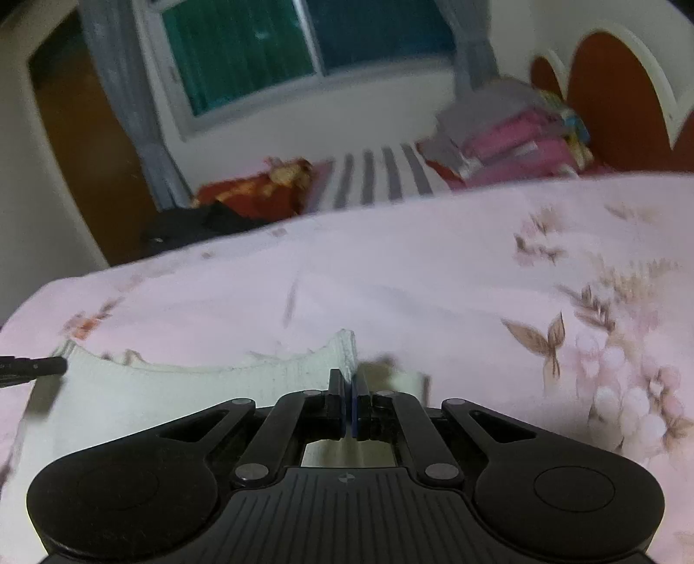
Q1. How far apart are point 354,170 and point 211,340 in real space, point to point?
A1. about 49.0 inches

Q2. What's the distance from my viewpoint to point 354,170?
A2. about 52.7 inches

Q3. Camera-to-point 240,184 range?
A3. about 49.3 inches

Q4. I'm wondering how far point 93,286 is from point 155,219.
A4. about 26.9 inches

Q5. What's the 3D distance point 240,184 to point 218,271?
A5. about 41.4 inches

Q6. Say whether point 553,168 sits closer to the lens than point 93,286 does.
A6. no

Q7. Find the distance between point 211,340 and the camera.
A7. about 10.4 inches

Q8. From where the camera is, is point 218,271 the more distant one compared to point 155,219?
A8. no

